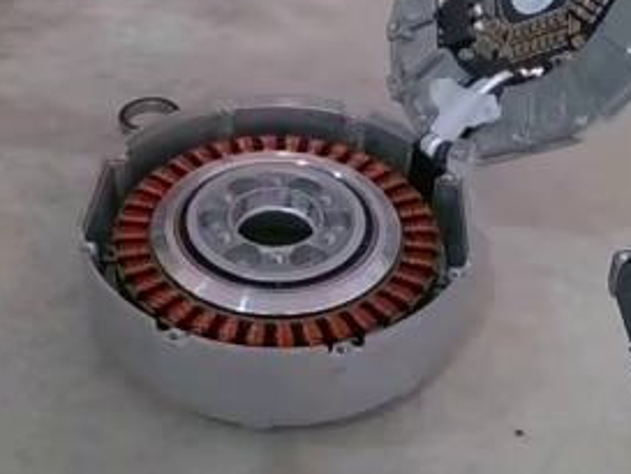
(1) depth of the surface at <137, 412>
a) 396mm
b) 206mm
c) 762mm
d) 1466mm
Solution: b)
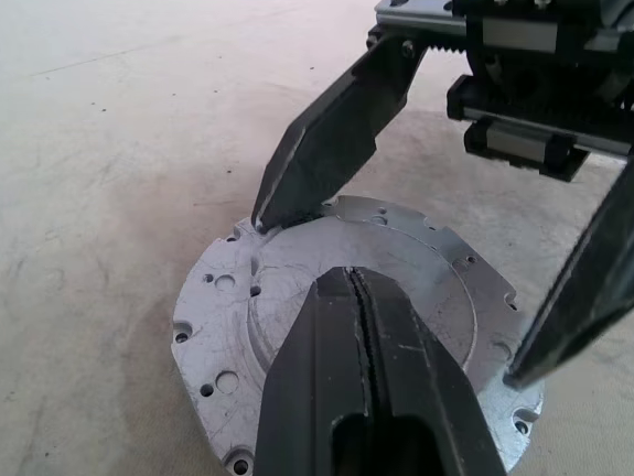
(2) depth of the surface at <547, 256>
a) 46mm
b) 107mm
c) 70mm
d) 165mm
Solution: d)
